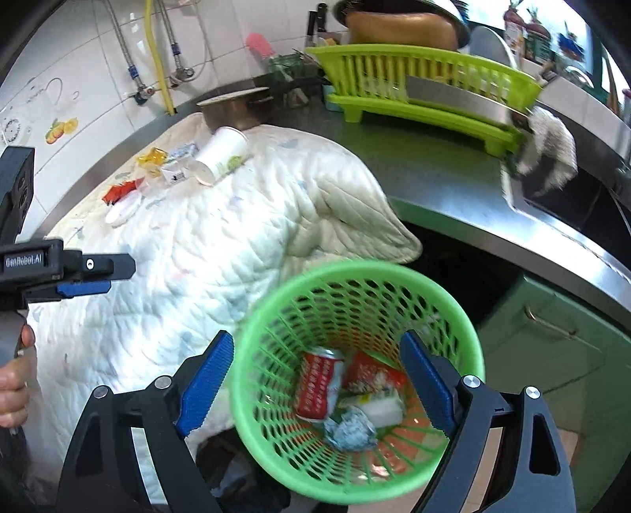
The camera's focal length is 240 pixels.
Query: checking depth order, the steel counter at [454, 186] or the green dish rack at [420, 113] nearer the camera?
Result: steel counter
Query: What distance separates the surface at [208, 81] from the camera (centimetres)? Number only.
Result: 55.0
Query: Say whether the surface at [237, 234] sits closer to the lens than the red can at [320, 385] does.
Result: Yes
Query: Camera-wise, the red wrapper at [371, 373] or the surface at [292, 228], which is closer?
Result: surface at [292, 228]
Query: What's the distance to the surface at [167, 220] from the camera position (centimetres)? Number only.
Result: 30.8
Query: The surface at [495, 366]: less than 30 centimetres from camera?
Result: No
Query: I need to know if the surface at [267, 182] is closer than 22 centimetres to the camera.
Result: No
